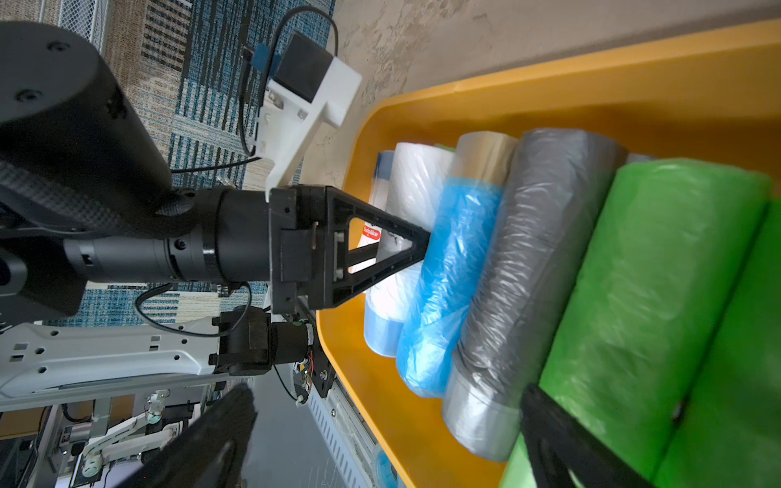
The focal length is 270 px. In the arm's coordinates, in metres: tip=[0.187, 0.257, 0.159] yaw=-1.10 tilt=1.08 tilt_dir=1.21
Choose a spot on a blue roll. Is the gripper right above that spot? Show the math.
Blue roll: at (452, 271)
Where the gripper would land: (488, 375)
Error right in the picture ≈ -0.021 m
Error up in the picture ≈ 0.051 m
Picture right, in the arm's axes = (cos(yaw), sin(yaw)) = (cos(-1.10), sin(-1.10)) = (0.454, -0.891)
Picture up, in the arm's axes = (-sin(yaw), cos(yaw)) = (0.891, 0.454)
Move = error right × picture right + error up × picture up = -0.021 × (0.454, -0.891) + 0.051 × (0.891, 0.454) = (0.036, 0.042) m
Goal = tip + move = (0.187, 0.257) + (0.036, 0.042) = (0.223, 0.299) m
Distance to move = √(0.036² + 0.042²) = 0.055 m
Lined up (within 0.02 m)? 0.055 ≥ 0.02, so no
